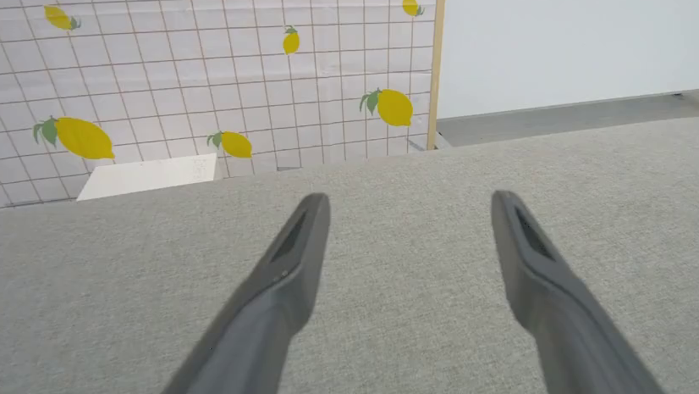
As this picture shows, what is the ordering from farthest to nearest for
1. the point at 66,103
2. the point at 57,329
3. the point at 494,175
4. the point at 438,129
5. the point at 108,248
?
the point at 438,129, the point at 66,103, the point at 494,175, the point at 108,248, the point at 57,329

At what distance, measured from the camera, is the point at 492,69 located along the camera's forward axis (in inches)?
38.30

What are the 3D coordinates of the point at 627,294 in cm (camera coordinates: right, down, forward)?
(15.9, 5.6, 22.3)

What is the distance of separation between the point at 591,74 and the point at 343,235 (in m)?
1.07

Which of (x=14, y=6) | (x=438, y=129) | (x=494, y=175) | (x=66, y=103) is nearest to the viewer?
(x=494, y=175)

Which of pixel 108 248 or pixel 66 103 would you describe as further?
pixel 66 103

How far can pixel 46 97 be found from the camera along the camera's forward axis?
26.00 inches

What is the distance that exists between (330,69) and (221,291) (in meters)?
0.56

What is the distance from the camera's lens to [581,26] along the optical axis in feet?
3.14

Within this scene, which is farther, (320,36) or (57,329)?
(320,36)

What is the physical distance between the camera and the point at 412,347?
202mm

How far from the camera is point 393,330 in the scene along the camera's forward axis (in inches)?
8.32

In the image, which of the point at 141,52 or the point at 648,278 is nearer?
the point at 648,278

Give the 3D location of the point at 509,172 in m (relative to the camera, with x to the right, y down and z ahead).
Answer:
(0.134, -0.021, 0.334)

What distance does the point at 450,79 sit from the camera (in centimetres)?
96.2

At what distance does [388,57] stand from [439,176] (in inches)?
18.13

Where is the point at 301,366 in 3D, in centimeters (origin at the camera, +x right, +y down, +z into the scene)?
(-2.1, 7.8, 19.8)

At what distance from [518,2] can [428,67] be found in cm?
34.5

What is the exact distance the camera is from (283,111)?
0.75 metres

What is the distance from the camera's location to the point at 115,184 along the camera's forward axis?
696 millimetres

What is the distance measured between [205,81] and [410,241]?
552 millimetres

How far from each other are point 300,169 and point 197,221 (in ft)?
0.31

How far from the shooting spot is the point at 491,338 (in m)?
0.20
